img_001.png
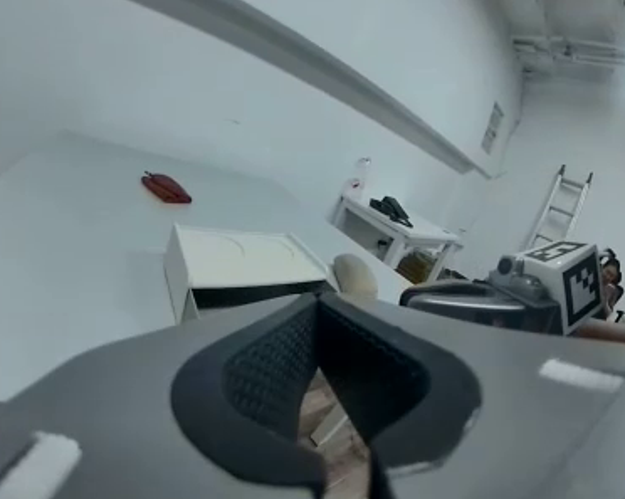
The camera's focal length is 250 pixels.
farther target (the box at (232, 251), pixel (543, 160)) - Pixel (543, 160)
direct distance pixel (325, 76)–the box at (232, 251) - 1.23 m
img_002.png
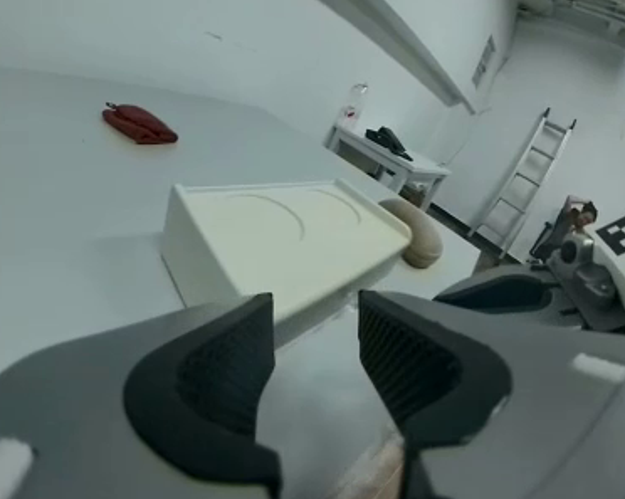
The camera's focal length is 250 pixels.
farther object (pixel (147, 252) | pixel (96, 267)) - Pixel (147, 252)
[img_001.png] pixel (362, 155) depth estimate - 1.62 m
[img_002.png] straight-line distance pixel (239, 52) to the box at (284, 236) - 0.99 m
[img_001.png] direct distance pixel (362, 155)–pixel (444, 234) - 0.84 m
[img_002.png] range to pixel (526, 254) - 2.62 m
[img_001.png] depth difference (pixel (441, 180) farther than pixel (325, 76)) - 1.18 m
